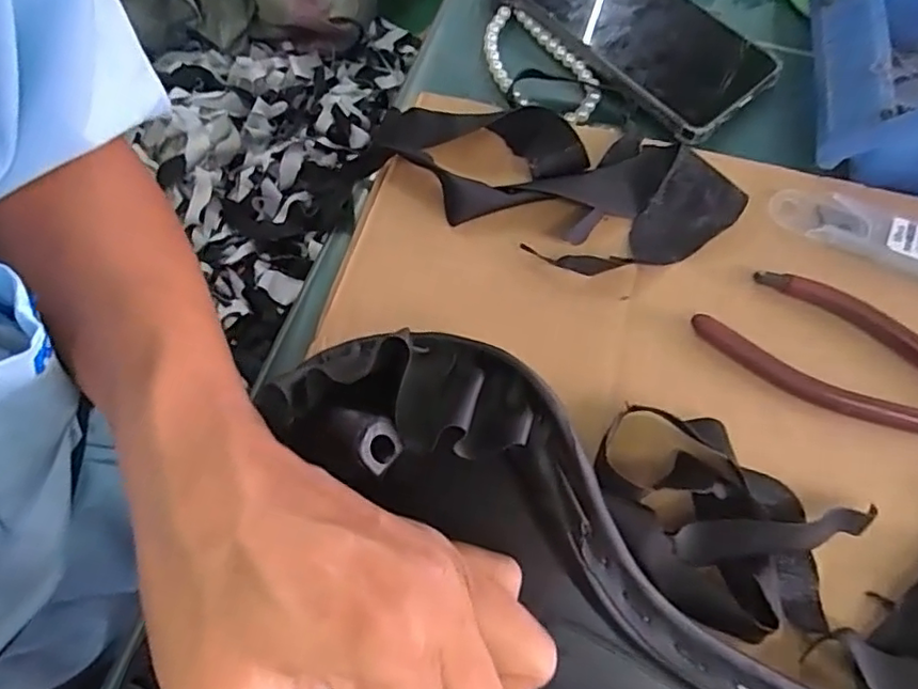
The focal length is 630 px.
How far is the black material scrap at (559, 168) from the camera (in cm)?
29.8
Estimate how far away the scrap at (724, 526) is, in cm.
22.9
